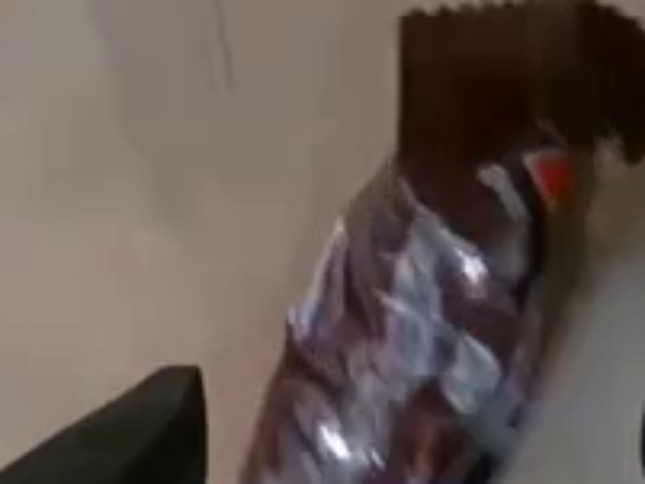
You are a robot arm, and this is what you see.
The scene depth at the dark brown candy bar seen at (418, 379) is 0.12 meters.
The depth of the spot at pixel (290, 139) is 0.13 meters.
The camera sees the spot at pixel (367, 184) at a depth of 0.13 meters.
The z-distance from the camera to the spot at pixel (582, 165) is 0.12 meters.
The camera is separated from the spot at pixel (479, 325) by 0.11 meters.
Measured in 3D, the distance from the dark brown candy bar seen at (418, 379) to the spot at pixel (146, 68) is 0.05 meters.
The range from the camera to the spot at pixel (117, 379) is 0.15 meters.
